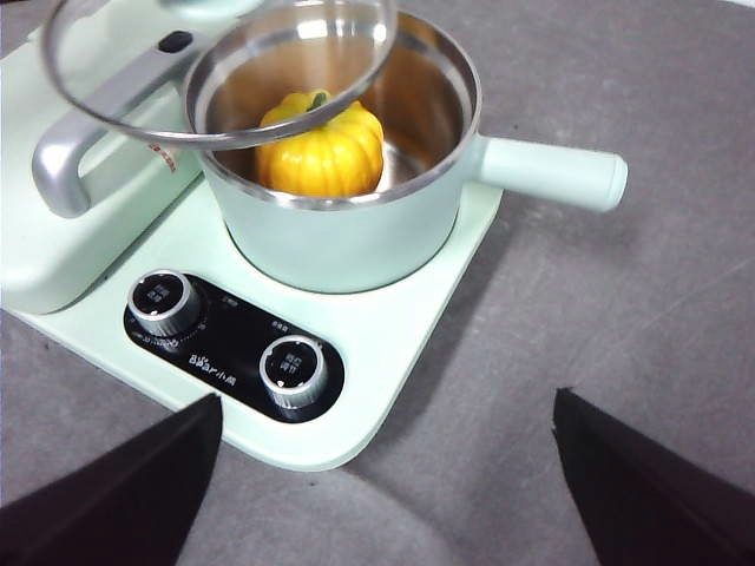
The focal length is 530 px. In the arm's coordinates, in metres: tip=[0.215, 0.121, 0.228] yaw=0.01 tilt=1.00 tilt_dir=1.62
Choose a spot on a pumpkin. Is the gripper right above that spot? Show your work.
Pumpkin: pixel (320, 149)
Spot straight below the gripper: (403, 561)
Gap right in the image ≈ -0.045 m
Gap up in the image ≈ 0.197 m
Image right, in the arm's axes = (cos(yaw), sin(yaw)) = (cos(0.01), sin(0.01)) = (1.000, 0.010)
Image up, in the arm's axes = (-sin(yaw), cos(yaw)) = (-0.010, 1.000)
Move = gap right × image right + gap up × image up = -0.045 × (1.000, 0.010) + 0.197 × (-0.010, 1.000) = (-0.047, 0.197) m
Target = tip + move = (0.215, 0.121) + (-0.047, 0.197) = (0.168, 0.318) m
Length of the move = √((-0.047)² + 0.197²) = 0.203 m
Lined up (within 0.02 m)? 0.203 ≥ 0.02, so no
